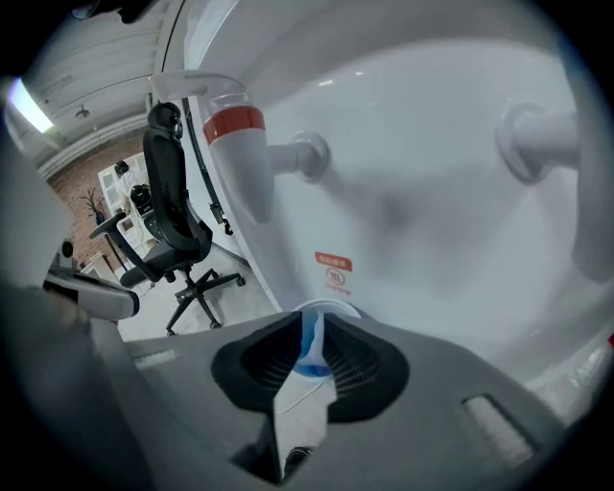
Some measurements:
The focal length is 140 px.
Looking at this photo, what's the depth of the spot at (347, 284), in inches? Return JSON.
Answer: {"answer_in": 4.5}
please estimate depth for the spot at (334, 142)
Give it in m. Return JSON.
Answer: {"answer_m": 0.066}
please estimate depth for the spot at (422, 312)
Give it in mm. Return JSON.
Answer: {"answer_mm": 78}
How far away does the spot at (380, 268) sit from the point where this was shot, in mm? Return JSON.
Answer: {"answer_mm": 87}
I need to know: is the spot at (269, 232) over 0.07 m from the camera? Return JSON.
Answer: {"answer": true}
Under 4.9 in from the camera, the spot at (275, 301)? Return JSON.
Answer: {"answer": false}
